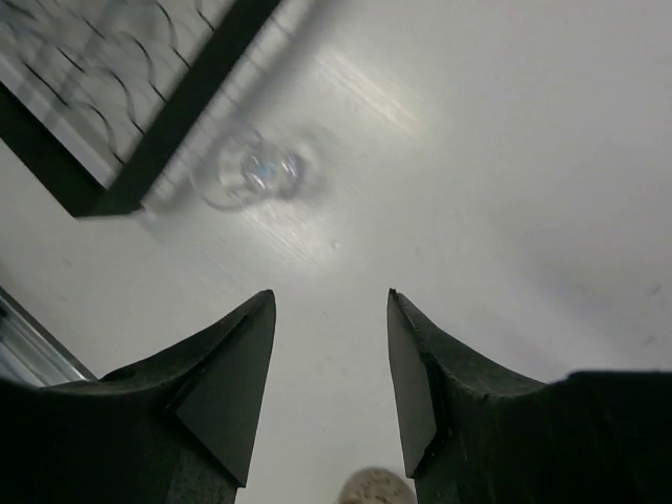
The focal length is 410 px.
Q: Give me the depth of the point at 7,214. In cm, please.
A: Roughly 43.5 centimetres.
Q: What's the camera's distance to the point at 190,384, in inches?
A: I'd estimate 2.8 inches.
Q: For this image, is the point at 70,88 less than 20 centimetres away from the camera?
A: no
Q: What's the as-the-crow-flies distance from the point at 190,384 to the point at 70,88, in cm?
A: Estimated: 41.4 centimetres.
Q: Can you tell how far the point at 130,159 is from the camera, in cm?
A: Approximately 31.3 centimetres.
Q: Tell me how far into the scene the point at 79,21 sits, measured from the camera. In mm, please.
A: 363 millimetres, roughly.
